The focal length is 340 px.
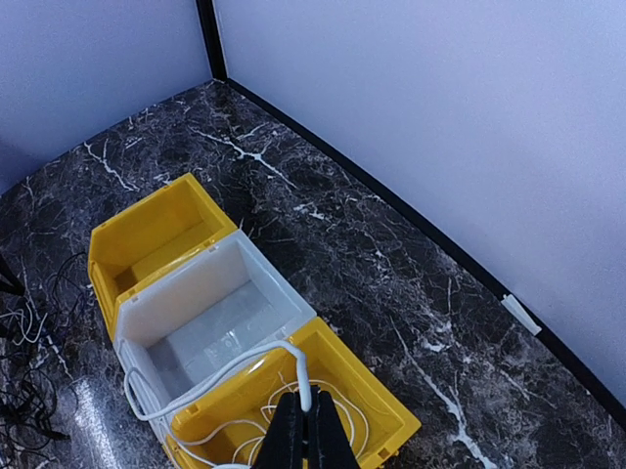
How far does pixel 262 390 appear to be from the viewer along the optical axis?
264 mm

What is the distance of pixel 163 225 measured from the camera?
39.5cm

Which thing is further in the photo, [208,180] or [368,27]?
[208,180]

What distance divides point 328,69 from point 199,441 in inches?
19.25

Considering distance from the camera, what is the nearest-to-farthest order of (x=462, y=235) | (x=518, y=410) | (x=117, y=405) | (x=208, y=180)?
(x=518, y=410), (x=117, y=405), (x=462, y=235), (x=208, y=180)

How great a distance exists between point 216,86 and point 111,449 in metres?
0.723

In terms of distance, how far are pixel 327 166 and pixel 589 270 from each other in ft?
1.235

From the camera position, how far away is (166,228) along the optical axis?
401 millimetres

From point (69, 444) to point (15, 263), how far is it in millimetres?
335

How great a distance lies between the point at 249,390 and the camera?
0.247 metres

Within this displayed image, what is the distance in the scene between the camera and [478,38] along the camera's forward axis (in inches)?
9.54

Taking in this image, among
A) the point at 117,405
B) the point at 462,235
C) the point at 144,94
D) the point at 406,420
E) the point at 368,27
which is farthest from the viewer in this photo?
the point at 144,94

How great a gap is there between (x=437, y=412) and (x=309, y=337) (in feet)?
0.504

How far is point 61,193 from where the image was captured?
51.4 cm

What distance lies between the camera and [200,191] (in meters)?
0.365

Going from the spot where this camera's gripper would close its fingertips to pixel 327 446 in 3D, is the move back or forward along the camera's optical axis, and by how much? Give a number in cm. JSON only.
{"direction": "back", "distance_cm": 2.9}

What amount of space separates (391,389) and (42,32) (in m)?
0.850

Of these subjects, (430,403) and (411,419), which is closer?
(411,419)

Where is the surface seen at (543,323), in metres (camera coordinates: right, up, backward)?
(0.295, -0.109, -0.330)

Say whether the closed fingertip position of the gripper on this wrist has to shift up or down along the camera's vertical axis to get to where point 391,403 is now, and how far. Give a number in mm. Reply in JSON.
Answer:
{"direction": "down", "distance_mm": 70}

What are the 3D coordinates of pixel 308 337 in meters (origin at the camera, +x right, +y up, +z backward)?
(0.004, -0.080, -0.253)

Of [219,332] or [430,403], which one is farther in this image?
[219,332]

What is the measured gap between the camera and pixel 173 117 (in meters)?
0.631

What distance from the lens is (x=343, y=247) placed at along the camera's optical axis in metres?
0.401

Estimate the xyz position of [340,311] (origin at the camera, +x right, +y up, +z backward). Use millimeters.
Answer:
(39, -81, -349)

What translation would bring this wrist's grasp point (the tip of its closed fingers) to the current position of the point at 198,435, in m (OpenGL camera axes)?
(-0.092, -0.121, -0.150)

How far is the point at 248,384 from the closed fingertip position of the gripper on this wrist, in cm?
16.4
